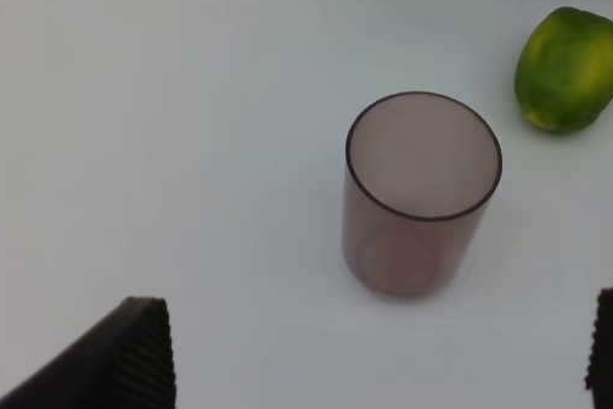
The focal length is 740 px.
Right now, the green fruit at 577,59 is thirteen inches from the gripper tips.
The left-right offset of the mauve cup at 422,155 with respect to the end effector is one inch right.
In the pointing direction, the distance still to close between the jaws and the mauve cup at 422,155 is nine inches.
